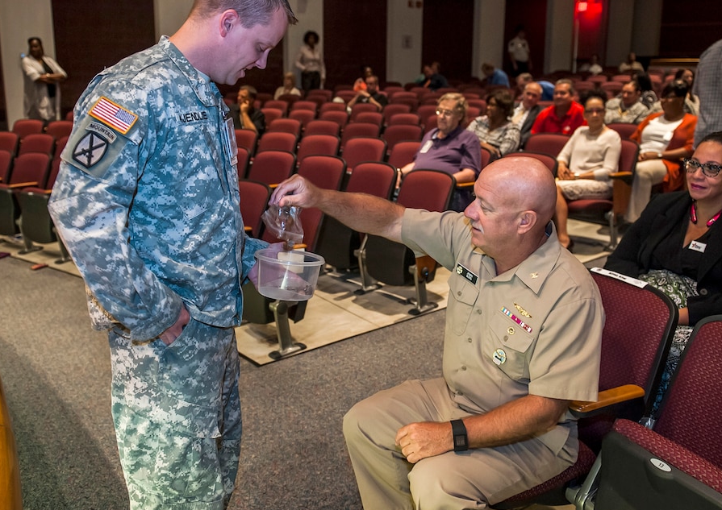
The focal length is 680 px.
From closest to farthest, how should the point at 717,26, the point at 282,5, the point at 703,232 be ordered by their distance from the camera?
the point at 282,5 → the point at 703,232 → the point at 717,26

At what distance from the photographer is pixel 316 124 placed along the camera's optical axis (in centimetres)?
658

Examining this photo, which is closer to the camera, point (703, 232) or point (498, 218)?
point (498, 218)

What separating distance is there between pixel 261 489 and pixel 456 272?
3.27 feet

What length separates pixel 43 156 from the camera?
539 centimetres

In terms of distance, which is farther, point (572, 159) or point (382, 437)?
point (572, 159)

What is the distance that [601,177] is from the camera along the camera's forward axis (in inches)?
186

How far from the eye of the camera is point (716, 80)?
12.0 feet

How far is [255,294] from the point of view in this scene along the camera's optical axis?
3183 millimetres

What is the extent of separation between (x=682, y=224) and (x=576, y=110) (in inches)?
143

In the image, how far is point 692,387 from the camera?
5.46 ft

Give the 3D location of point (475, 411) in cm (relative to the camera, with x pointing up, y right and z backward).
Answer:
(-41, 30, -178)

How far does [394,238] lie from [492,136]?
3.69 meters

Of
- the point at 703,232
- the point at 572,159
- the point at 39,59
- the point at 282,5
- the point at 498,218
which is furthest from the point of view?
the point at 39,59

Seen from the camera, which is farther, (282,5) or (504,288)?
(504,288)

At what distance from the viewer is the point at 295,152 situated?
21.1 ft

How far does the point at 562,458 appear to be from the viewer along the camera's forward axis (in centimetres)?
169

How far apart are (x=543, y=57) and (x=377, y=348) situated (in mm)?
17067

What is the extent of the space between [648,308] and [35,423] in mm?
2276

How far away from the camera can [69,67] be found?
1196cm

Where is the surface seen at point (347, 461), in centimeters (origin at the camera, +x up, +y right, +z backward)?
(-73, -5, -239)

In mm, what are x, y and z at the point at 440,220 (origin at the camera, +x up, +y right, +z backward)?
(100, 228, -1948)

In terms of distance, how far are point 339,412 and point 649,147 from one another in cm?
380
